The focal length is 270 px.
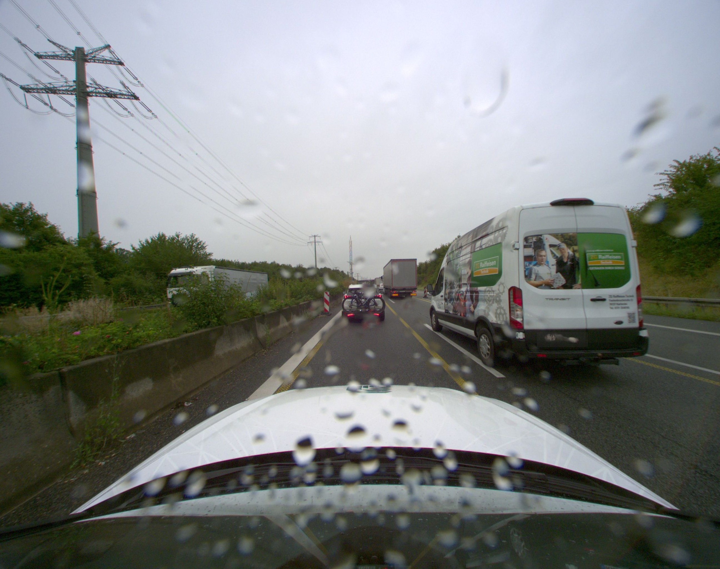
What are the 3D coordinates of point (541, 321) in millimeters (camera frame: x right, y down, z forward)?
(2446, 528, 3730)

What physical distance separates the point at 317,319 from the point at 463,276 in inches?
308

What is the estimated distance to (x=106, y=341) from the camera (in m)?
3.17

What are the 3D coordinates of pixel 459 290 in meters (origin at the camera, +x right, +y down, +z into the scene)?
(2.18, 0.18, 6.19)

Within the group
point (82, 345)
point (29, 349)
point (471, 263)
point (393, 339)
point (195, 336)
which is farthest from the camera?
point (393, 339)

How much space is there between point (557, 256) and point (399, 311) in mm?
11379

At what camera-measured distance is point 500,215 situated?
4523 millimetres

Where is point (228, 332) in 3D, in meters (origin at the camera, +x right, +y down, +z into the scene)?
(-2.64, 0.95, 5.22)

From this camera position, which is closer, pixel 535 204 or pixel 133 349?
pixel 133 349

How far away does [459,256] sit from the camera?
6.44 metres

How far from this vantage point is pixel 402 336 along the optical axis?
25.5ft

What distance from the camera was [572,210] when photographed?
12.6ft

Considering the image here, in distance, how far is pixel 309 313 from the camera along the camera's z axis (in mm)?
11150

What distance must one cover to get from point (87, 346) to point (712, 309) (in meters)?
21.1

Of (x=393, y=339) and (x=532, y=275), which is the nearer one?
(x=532, y=275)

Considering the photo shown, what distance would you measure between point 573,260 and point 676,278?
773 inches

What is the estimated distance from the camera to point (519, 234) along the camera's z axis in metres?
3.95

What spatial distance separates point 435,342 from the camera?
700 cm

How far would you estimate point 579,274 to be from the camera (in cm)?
372

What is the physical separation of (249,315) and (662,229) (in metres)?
29.5

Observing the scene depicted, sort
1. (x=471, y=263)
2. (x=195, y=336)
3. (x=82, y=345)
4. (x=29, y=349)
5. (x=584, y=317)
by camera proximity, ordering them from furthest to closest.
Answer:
(x=471, y=263) > (x=195, y=336) > (x=584, y=317) > (x=82, y=345) > (x=29, y=349)

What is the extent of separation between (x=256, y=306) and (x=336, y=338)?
234 cm
